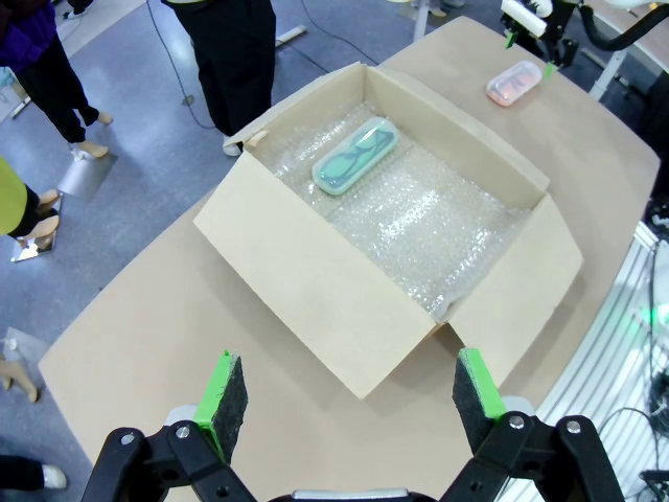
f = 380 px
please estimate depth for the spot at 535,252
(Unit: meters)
0.447 m from the camera.

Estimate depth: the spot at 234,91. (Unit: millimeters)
Looks like 1119 mm.

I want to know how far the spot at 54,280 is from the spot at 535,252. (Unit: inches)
~76.7 in

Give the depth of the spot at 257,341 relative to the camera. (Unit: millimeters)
Its depth is about 515 mm.

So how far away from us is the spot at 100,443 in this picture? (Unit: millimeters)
I'd say 452 mm.

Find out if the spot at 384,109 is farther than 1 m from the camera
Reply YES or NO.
NO.

